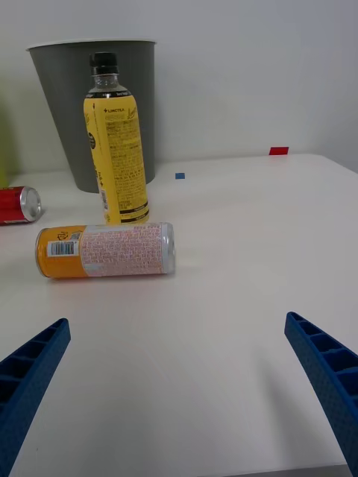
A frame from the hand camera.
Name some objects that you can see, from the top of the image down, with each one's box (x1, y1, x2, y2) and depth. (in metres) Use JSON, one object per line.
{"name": "gray trash bin", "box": [28, 40, 155, 192], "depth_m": 0.414}
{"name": "yellow plastic bottle", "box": [84, 52, 149, 224], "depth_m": 0.331}
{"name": "red tape piece", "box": [269, 147, 289, 156], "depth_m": 0.681}
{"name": "blue tape piece", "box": [175, 172, 185, 180], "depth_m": 0.586}
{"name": "red soda can", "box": [0, 186, 42, 224], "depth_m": 0.404}
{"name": "orange beverage can", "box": [35, 223, 175, 278], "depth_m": 0.277}

